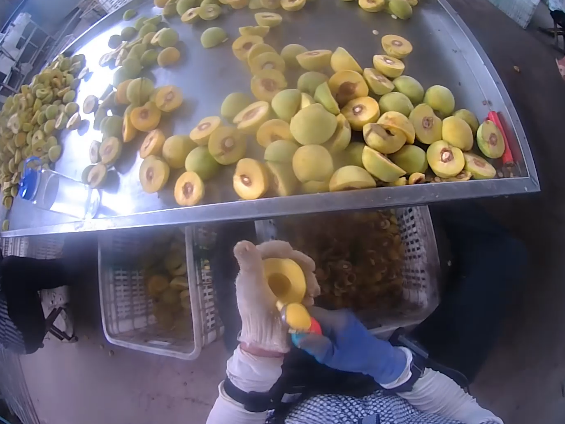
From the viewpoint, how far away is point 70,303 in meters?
0.972

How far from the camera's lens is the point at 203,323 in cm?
54.3

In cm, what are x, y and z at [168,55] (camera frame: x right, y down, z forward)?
(-29.5, -42.0, 52.9)

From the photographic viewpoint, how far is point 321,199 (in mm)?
332

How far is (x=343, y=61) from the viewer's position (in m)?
0.364

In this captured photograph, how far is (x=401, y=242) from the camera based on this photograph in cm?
63.3

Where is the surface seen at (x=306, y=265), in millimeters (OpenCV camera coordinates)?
(27, 61, 286)

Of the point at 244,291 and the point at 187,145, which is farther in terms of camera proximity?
the point at 187,145

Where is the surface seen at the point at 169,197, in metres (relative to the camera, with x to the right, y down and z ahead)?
(-0.218, -0.029, 0.453)

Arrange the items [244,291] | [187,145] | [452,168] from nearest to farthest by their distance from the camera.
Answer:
[244,291] < [452,168] < [187,145]

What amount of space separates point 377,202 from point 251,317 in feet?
0.699

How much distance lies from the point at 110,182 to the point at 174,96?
255mm

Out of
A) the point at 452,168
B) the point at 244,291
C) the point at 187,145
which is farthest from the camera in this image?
the point at 187,145

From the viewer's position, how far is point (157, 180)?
422 millimetres

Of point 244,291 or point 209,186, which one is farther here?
point 209,186

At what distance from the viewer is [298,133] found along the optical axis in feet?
1.135

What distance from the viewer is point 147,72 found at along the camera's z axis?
22.60 inches

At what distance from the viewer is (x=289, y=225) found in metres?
0.742

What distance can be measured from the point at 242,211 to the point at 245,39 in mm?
372

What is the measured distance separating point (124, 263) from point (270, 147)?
659 millimetres

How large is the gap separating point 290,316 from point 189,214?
0.741ft

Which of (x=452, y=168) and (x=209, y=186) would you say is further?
(x=209, y=186)

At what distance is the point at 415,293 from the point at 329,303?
25.0cm
